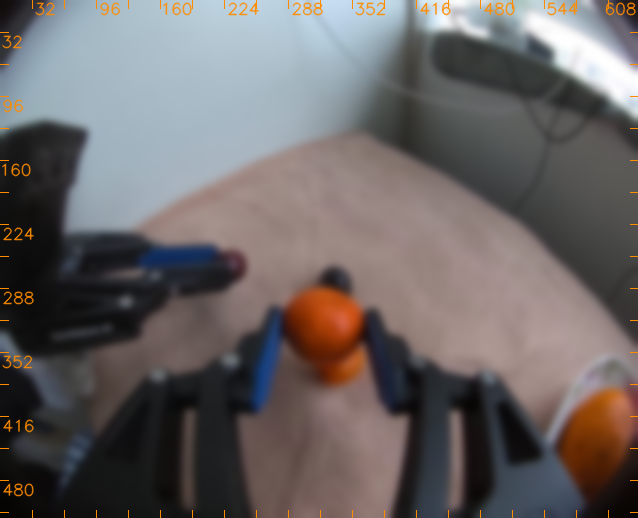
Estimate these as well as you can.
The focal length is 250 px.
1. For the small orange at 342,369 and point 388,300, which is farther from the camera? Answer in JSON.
{"result": "point 388,300"}
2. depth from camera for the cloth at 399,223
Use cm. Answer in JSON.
{"result_cm": 21.4}
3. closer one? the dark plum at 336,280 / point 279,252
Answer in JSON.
{"result": "dark plum at 336,280"}
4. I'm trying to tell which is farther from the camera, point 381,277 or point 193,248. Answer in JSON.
{"result": "point 381,277"}
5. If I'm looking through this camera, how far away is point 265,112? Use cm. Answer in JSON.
{"result_cm": 25.9}
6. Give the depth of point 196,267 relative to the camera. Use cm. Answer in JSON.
{"result_cm": 12.5}
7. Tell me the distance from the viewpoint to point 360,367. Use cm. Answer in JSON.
{"result_cm": 13.1}
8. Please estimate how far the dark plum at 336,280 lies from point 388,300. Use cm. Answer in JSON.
{"result_cm": 4.2}
